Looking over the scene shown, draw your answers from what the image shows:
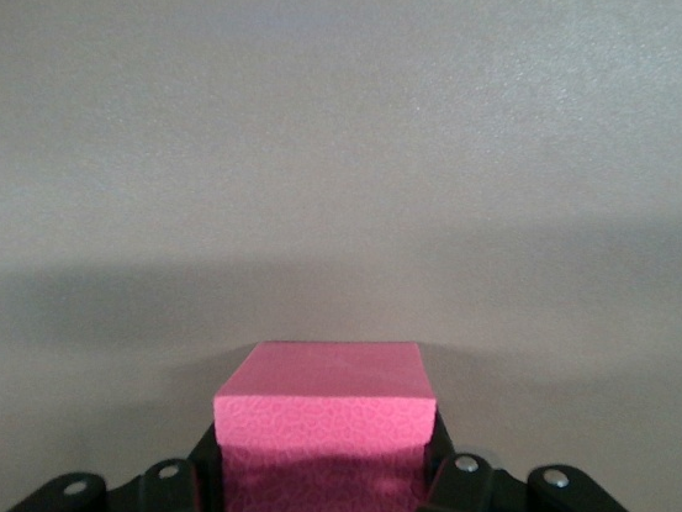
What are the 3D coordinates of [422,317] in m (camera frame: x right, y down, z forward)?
(0.030, 0.023, 0.178)

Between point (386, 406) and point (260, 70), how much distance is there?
12.0 cm

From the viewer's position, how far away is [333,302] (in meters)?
0.18

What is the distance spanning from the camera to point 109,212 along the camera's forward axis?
0.578ft

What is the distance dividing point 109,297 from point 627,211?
0.19 m

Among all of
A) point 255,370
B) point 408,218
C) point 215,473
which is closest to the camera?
point 215,473

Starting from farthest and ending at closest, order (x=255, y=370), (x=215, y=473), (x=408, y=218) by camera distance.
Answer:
(x=408, y=218) → (x=255, y=370) → (x=215, y=473)

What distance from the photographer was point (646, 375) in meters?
0.18

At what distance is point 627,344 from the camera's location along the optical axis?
176 millimetres

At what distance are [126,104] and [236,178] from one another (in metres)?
0.05

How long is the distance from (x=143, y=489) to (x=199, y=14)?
14.6 cm

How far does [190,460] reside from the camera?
12.2 centimetres

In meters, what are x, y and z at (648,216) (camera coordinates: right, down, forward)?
(0.113, -0.014, 0.169)

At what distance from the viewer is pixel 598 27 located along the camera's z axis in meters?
0.16

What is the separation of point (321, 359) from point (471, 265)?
0.210ft

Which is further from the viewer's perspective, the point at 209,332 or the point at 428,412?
the point at 209,332

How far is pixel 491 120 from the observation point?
0.17 metres

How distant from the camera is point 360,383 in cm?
13.8

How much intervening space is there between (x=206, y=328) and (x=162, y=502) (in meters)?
0.08

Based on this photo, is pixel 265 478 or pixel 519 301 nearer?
pixel 265 478

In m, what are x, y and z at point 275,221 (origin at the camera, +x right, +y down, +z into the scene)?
(-0.024, -0.013, 0.175)

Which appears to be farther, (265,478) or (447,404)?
(447,404)

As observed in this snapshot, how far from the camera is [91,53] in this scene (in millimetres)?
168
